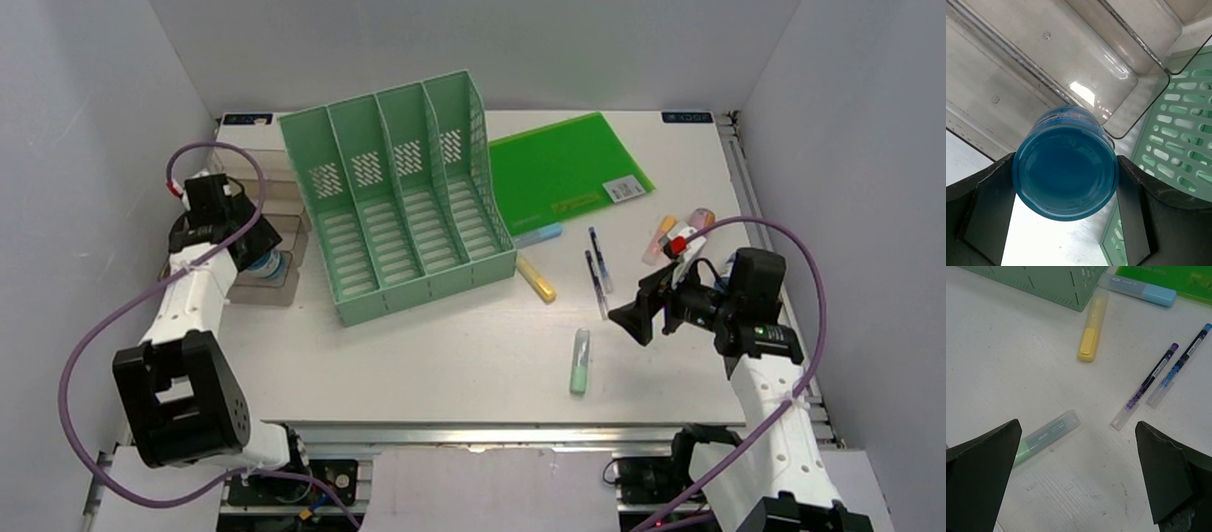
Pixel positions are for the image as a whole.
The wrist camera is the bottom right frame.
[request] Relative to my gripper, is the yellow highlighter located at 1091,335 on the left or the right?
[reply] right
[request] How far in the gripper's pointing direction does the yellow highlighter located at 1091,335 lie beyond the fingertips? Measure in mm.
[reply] approximately 182 mm
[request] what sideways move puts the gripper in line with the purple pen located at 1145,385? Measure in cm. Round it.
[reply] right by 8 cm
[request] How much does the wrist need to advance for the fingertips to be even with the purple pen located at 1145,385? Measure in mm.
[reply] approximately 114 mm
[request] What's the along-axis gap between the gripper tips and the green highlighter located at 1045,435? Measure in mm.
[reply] approximately 64 mm
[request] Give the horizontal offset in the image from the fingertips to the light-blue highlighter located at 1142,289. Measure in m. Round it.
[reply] right by 0.09 m
